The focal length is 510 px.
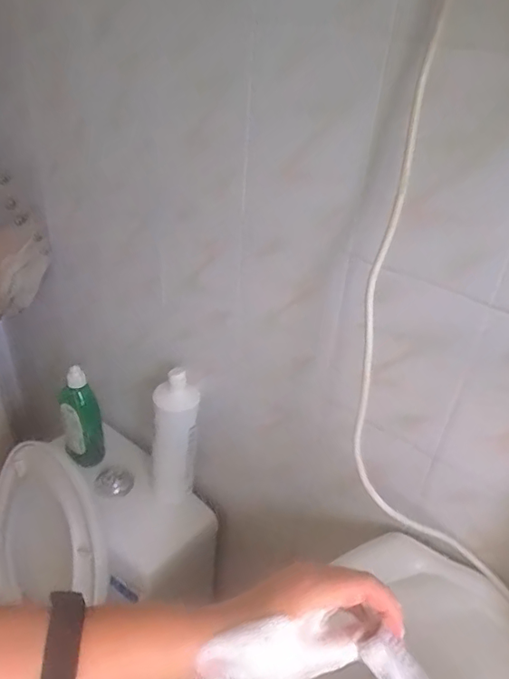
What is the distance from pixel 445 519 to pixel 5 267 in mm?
707

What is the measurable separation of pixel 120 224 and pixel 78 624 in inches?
24.72

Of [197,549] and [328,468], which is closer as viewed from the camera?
[328,468]

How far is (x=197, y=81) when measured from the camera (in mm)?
561

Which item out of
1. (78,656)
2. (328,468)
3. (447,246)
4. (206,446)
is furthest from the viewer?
(206,446)

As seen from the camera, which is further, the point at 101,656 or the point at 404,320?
the point at 404,320

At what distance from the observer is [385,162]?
471mm

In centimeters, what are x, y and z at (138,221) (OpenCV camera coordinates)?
(-18.4, -18.7, 81.0)

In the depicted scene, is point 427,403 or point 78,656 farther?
point 427,403

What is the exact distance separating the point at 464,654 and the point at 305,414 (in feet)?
1.051

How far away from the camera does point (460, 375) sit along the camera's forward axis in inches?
20.45

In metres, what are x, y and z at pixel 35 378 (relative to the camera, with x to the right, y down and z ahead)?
(-0.463, 0.083, 1.081)

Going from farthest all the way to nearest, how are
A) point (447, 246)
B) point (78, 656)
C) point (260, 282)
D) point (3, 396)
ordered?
point (3, 396) > point (260, 282) > point (447, 246) > point (78, 656)

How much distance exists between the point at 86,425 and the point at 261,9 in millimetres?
687

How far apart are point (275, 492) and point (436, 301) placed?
431 millimetres

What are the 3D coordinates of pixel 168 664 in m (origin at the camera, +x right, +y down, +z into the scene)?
(-0.056, 0.211, 0.332)

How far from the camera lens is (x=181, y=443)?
2.693 ft

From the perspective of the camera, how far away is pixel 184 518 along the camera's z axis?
86.5 cm

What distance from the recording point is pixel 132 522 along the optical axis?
2.820ft

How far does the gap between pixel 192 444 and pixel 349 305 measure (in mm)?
391

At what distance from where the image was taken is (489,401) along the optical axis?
0.509 metres

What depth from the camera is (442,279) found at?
0.476m

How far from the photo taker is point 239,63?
57.7 centimetres
